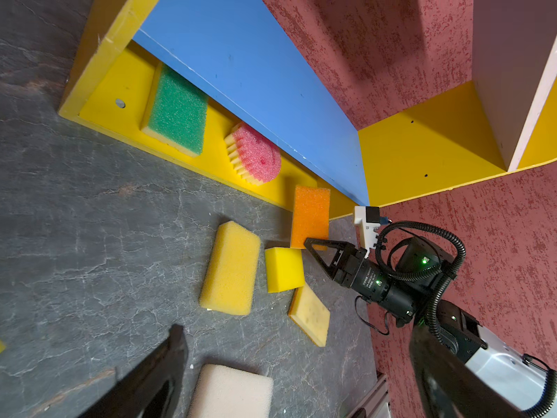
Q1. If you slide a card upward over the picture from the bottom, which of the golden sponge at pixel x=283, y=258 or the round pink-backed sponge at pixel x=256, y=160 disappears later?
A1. the round pink-backed sponge

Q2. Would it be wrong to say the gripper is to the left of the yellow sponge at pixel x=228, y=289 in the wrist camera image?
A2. yes

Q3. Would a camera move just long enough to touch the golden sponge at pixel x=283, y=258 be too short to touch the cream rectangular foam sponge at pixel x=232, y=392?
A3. no

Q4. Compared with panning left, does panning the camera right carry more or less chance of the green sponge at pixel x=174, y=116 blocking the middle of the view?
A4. less

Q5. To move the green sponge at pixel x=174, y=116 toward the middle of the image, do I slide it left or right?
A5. right

